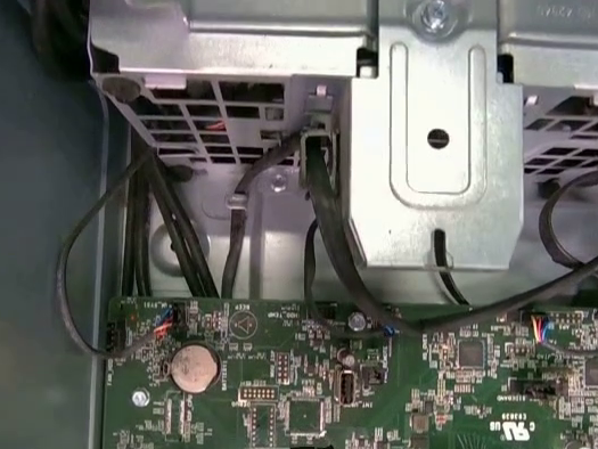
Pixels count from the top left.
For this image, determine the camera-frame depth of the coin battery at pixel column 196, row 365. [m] 0.19 metres.
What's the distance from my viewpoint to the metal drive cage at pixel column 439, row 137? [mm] 127 millimetres.
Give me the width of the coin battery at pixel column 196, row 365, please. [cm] 2 centimetres.
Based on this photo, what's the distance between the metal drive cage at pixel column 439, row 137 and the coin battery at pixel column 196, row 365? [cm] 13 centimetres.
